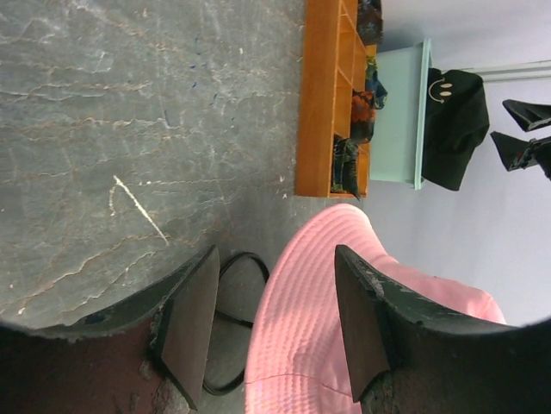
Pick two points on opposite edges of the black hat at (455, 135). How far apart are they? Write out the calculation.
Real size ≈ 24.9 cm
Opposite edges: (452, 190), (460, 71)
Size in pixels = √((460 − 452)² + (190 − 71)²) = 119 px
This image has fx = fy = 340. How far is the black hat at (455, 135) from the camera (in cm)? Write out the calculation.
Depth = focal length × real size ÷ size in pixels = 340 × 24.9 ÷ 119 = 71.1 cm
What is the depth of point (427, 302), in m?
0.09
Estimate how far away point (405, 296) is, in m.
0.09
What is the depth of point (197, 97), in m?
0.27
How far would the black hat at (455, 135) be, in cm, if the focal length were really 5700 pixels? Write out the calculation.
Depth = focal length × real size ÷ size in pixels = 5700 × 24.9 ÷ 119 = 1192.7 cm
